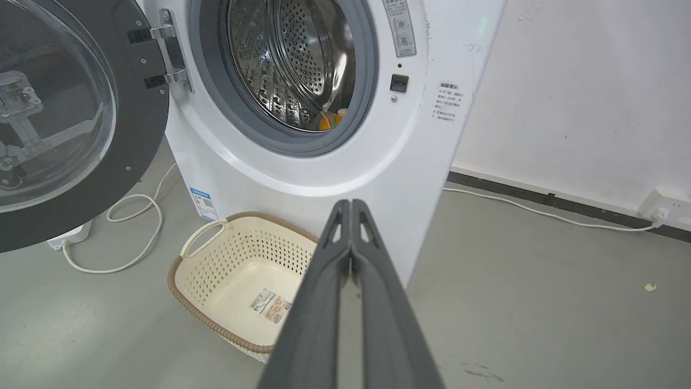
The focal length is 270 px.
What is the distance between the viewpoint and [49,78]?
337mm

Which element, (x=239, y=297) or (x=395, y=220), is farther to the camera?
(x=239, y=297)

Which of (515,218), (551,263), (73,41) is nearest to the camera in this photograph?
(73,41)

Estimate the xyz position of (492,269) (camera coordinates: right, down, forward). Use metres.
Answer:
(0.406, 0.208, 0.707)

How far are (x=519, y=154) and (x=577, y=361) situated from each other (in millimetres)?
583

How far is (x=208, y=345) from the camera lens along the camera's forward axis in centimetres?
53.8

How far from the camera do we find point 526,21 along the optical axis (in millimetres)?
653

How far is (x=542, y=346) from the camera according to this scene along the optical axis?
55.6 cm

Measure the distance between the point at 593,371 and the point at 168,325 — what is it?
2.981 ft

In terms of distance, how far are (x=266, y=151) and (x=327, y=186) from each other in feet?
0.477

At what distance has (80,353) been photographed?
0.511 metres

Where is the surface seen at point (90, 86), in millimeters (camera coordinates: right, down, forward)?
(-381, -161, 383)

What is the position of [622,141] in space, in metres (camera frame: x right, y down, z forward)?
(0.800, -0.144, 0.713)

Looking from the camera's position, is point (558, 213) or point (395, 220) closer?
point (395, 220)

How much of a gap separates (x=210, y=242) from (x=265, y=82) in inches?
17.97

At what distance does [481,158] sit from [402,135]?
63.4 centimetres

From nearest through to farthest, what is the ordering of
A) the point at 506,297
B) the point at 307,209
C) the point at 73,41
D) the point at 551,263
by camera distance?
the point at 73,41, the point at 307,209, the point at 506,297, the point at 551,263

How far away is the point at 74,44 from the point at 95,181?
0.213 meters

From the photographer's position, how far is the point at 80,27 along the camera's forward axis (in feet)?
1.128

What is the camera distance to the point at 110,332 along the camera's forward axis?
54.6cm

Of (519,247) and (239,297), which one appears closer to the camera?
(239,297)

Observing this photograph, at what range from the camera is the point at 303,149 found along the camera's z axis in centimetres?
49.7

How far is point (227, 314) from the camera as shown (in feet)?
1.910
